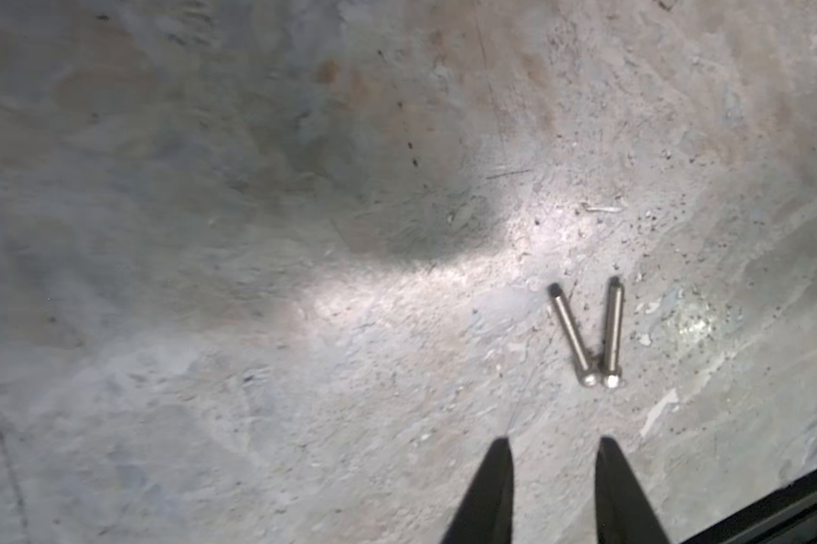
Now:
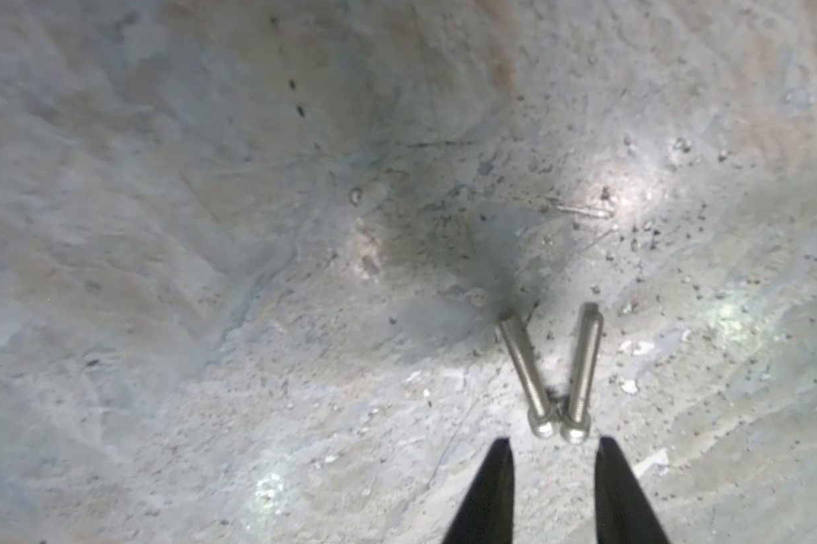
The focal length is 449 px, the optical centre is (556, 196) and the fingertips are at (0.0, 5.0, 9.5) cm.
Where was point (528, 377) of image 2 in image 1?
[574, 340]
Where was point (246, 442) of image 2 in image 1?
[361, 431]
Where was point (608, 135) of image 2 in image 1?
[617, 154]
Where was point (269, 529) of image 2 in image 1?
[374, 511]
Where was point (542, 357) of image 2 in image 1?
[581, 325]
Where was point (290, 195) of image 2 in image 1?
[405, 224]
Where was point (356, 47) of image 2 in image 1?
[453, 115]
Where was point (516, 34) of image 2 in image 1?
[555, 94]
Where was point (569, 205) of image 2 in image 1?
[594, 206]
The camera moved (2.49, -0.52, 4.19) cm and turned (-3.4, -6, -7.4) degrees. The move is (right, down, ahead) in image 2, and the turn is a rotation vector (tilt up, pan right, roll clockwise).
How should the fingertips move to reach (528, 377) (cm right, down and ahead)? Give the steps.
Match in image 1: (574, 340)
Lens distortion: small
Corrected for the turn = (574, 340) rotated by (3.4, 6, 7.4) degrees = (604, 316)
Shift in x = 604 - 528 = 76 px
Pixels from centre = 604 - 556 = 48 px
Depth = (focal length × move right - pixels from centre × move ahead) / shift = (449 × 2.49 - 48 × 4.19) / 76 = (1118.01 - 201.12) / 76 = 916.89 / 76 = 12.1 cm
Right of the camera ≈ -0.8 cm
Down from the camera ≈ 4.6 cm
From the fingertips = (right, down, depth) - fingertips = (-0.8, 4.6, 12.1) - (0.0, 5.0, 9.5) = (-0.8, -0.4, 2.6) cm
Between the fingers? no
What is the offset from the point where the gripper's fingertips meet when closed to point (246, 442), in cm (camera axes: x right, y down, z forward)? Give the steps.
Match in image 1: (361, 431)
Lens distortion: small
Corrected for the turn = (361, 431) rotated by (3.4, 6, 7.4) degrees = (394, 367)
Shift in x = 394 - 246 = 148 px
Pixels from centre = 394 - 556 = -162 px
Depth = (focal length × move right - pixels from centre × move ahead) / shift = (449 × 2.49 - (-162) × 4.19) / 148 = (1118.01 - (-678.78)) / 148 = 1796.79 / 148 = 12.1 cm
Right of the camera ≈ -8.4 cm
Down from the camera ≈ 6.2 cm
From the fingertips = (right, down, depth) - fingertips = (-8.4, 6.2, 12.1) - (0.0, 5.0, 9.5) = (-8.4, 1.2, 2.6) cm
Between the fingers? no
